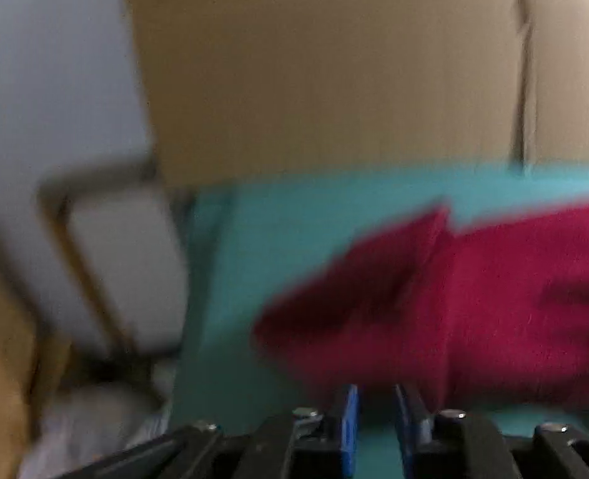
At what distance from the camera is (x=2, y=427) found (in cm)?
56.4

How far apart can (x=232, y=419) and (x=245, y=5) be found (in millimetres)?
417

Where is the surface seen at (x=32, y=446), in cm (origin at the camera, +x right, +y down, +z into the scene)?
(-41.6, 29.7, 58.5)

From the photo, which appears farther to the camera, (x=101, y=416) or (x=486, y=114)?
(x=101, y=416)

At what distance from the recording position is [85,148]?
0.653 m

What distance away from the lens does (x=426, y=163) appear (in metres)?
0.552

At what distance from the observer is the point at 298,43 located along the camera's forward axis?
1.612 feet

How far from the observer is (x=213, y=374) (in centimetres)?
39.0

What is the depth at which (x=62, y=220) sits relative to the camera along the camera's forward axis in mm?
728

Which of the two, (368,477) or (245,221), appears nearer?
(368,477)

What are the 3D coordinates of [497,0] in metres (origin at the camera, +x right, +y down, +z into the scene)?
(0.211, -0.271, 0.436)

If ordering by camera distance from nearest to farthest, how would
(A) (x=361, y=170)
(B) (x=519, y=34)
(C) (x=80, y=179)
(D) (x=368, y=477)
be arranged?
(D) (x=368, y=477) < (B) (x=519, y=34) < (A) (x=361, y=170) < (C) (x=80, y=179)

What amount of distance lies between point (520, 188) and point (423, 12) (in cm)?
23.6

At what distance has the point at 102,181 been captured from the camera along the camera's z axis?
682 millimetres

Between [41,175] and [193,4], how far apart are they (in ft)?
1.300

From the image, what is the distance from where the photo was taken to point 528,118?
50.1 centimetres

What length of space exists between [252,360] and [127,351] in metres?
0.612

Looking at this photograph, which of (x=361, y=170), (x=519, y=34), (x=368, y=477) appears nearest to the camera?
(x=368, y=477)

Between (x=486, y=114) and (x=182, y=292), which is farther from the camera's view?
(x=182, y=292)

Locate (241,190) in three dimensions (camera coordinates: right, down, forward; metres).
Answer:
(-0.069, -0.063, 0.603)

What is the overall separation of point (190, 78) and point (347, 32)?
0.187 metres

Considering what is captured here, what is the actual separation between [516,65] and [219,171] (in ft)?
1.243

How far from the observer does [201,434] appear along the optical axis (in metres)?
0.088
